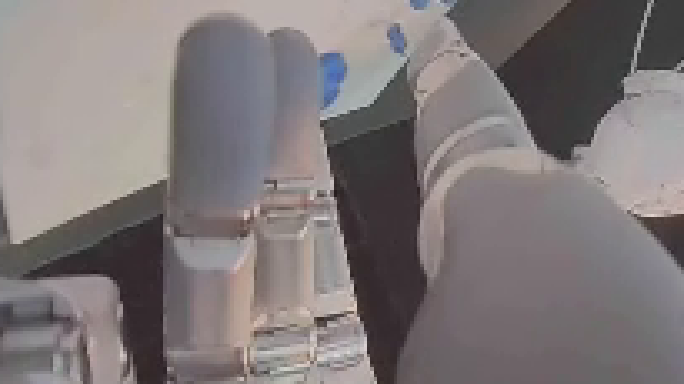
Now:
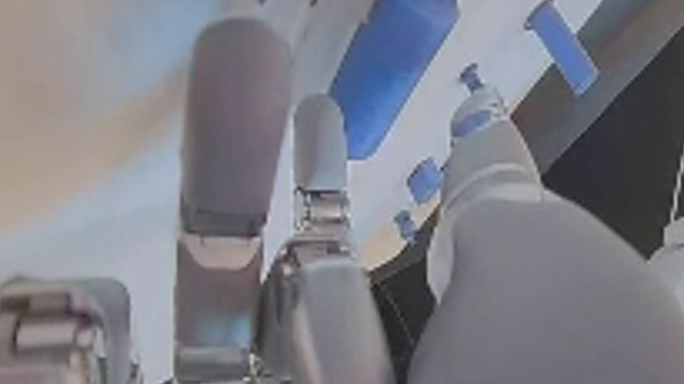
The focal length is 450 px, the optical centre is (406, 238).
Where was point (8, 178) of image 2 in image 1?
out of view
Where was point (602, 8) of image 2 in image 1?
out of view
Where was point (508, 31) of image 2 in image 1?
out of view
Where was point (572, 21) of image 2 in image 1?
out of view
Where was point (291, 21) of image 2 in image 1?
out of view
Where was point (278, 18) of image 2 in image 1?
out of view
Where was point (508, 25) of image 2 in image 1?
out of view
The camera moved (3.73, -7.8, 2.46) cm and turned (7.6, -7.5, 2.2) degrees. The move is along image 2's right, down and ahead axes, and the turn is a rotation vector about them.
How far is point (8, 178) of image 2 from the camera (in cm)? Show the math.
Same point in image 1: out of view, so can't triangulate
Depth ≈ 10.0 cm
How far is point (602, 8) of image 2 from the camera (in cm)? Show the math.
Same point in image 1: out of view, so can't triangulate
Depth ≈ 29.5 cm
